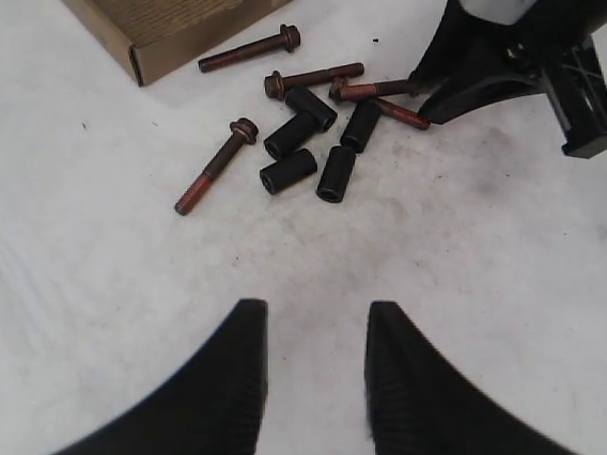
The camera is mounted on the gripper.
For my depth test, please say which of pixel [538, 35] and pixel [3, 218] is the farther object.
[A] pixel [3, 218] [B] pixel [538, 35]
Answer: [A] pixel [3, 218]
For my depth test, please say which of pixel [317, 135] and pixel [369, 442] is the farther object.
[A] pixel [317, 135] [B] pixel [369, 442]
Answer: [A] pixel [317, 135]
Pixel [139, 52] — depth?
[A] 14.7 cm [B] 31.8 cm
Answer: [B] 31.8 cm
Q: distance between pixel [364, 256] and pixel [139, 52]?
[A] 10.5 cm [B] 18.6 cm
Answer: [B] 18.6 cm
Pixel [364, 256] — depth?
[A] 20.0 cm [B] 32.8 cm
Answer: [B] 32.8 cm
Depth estimate for pixel [134, 47], please.
[A] 13.0 cm [B] 20.2 cm [C] 48.7 cm [D] 31.4 cm
Answer: [D] 31.4 cm
